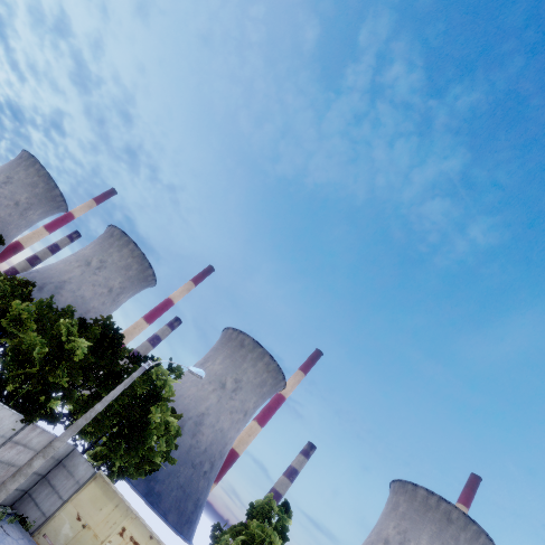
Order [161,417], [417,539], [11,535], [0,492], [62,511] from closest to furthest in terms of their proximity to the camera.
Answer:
[0,492] → [11,535] → [62,511] → [161,417] → [417,539]

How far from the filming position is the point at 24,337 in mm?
15620

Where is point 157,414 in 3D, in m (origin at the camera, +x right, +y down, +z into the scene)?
(-8.13, 10.11, 23.66)

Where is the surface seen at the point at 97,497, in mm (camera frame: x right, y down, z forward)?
(-8902, 11527, 16546)

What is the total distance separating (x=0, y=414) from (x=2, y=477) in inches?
188

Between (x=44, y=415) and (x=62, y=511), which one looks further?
(x=62, y=511)

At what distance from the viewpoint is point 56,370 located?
14.7 metres

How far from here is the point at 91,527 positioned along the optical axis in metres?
15.7

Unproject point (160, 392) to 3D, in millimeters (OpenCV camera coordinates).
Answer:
(-8090, 8756, 24398)

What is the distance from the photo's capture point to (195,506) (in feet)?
241

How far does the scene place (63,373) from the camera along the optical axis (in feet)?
48.1

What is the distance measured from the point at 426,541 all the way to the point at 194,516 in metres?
50.7

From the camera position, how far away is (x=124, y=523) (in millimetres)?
16073

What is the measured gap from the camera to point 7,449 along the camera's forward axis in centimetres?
1313

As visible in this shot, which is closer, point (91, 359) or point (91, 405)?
point (91, 359)

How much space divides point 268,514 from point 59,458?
62.2 ft

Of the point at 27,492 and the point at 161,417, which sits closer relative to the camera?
the point at 27,492

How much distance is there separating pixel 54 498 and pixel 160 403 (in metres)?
7.80

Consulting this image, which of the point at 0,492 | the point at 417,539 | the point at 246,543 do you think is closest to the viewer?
the point at 0,492

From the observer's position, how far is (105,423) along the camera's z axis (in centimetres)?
1695

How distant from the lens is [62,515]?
1586 centimetres

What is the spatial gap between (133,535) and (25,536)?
487 centimetres

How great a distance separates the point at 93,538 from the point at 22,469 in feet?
18.4
